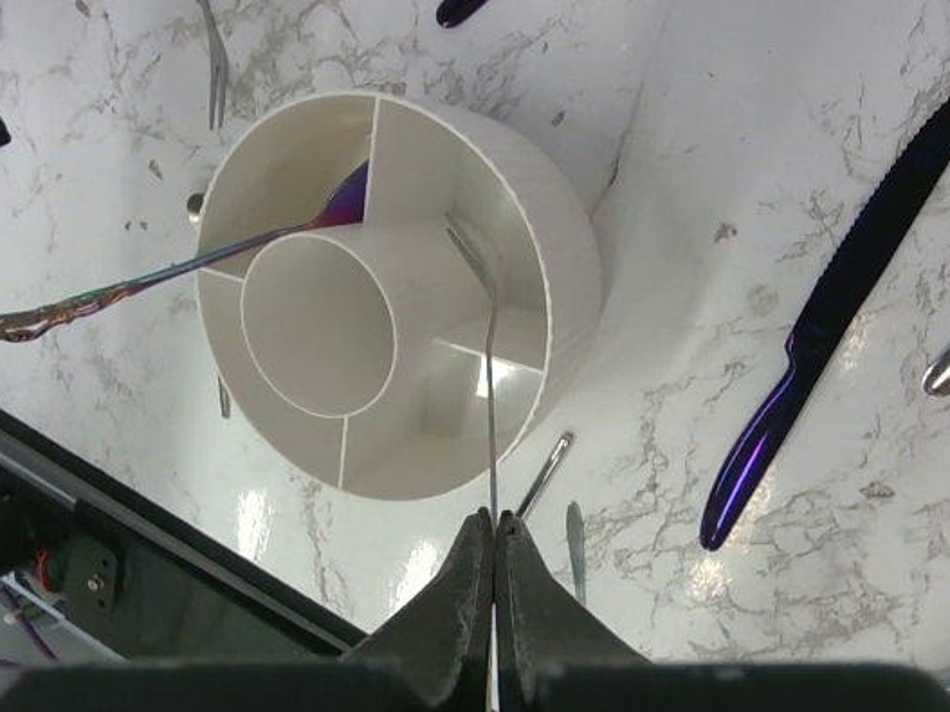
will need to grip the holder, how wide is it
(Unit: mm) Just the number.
158
